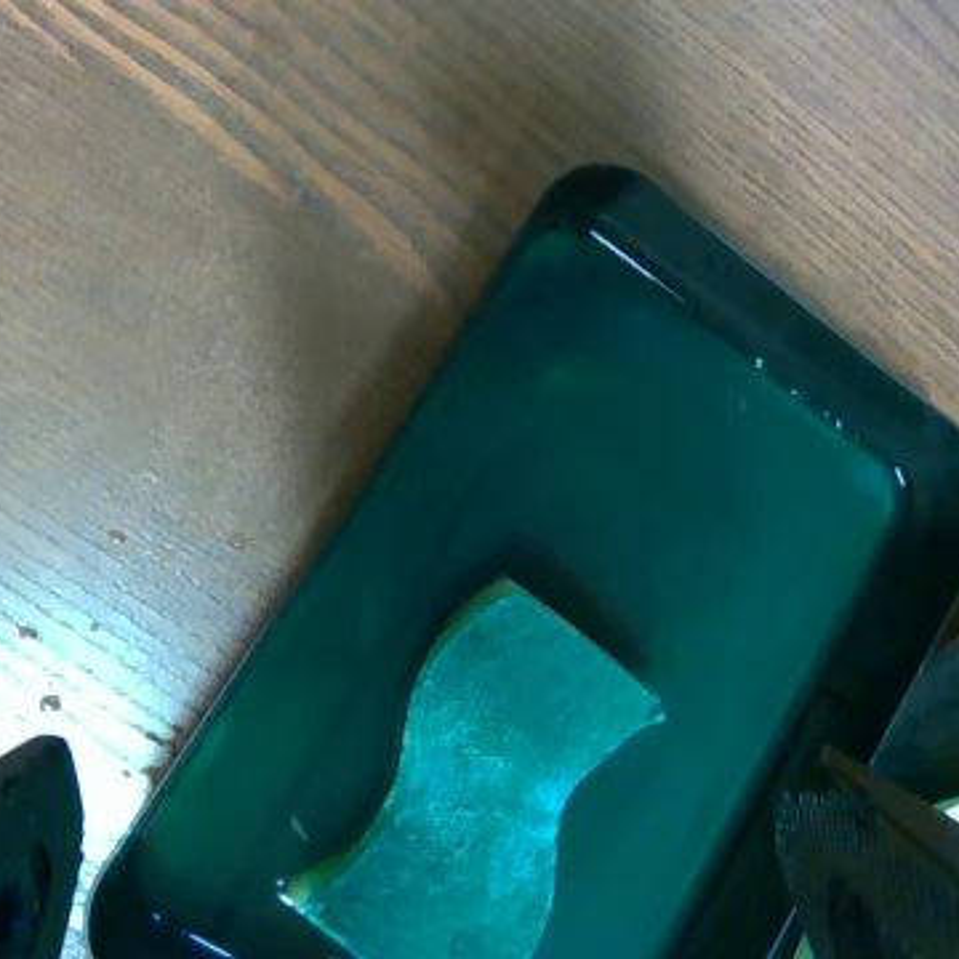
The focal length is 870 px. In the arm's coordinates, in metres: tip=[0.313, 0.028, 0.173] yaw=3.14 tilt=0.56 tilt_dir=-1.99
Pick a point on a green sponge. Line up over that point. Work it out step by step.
Green sponge: at (528, 704)
Where the gripper would land: (287, 615)
Offset right in the image ~ 0.069 m
Offset up in the image ~ -0.025 m
Image right, in the arm's axes = (cos(yaw), sin(yaw)) = (cos(3.14), sin(3.14)) = (-1.000, 0.002)
Image up, in the arm's axes = (-sin(yaw), cos(yaw)) = (-0.002, -1.000)
Move = offset right * image right + offset up * image up = 0.069 * (-1.000, 0.002) + (-0.025) * (-0.002, -1.000) = (-0.069, 0.025) m
Goal = tip + move = (0.313, 0.028) + (-0.069, 0.025) = (0.244, 0.053) m
Distance to move = sqrt((-0.069)**2 + 0.025**2) = 0.073 m
Lined up before moving (within 0.02 m)? 0.073 >= 0.02, so no
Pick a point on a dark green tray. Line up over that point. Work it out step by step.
Dark green tray: at (659, 456)
Where the gripper would land: (287, 615)
Offset right in the image ~ 0.127 m
Offset up in the image ~ 0.052 m
Image right, in the arm's axes = (cos(yaw), sin(yaw)) = (cos(3.14), sin(3.14)) = (-1.000, 0.002)
Image up, in the arm's axes = (-sin(yaw), cos(yaw)) = (-0.002, -1.000)
Move = offset right * image right + offset up * image up = 0.127 * (-1.000, 0.002) + 0.052 * (-0.002, -1.000) = (-0.127, -0.052) m
Goal = tip + move = (0.313, 0.028) + (-0.127, -0.052) = (0.186, -0.024) m
Distance to move = sqrt((-0.127)**2 + (-0.052)**2) = 0.137 m
Lined up before moving (within 0.02 m)? 0.137 >= 0.02, so no
